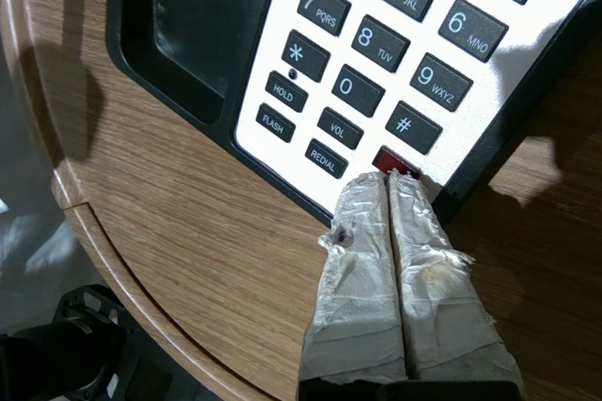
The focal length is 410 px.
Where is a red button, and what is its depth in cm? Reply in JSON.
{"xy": [393, 160], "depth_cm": 11.7}
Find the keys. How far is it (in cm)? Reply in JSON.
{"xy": [360, 89], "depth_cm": 11.4}
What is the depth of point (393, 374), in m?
0.07
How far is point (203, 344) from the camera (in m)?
0.23
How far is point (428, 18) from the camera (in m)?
0.10
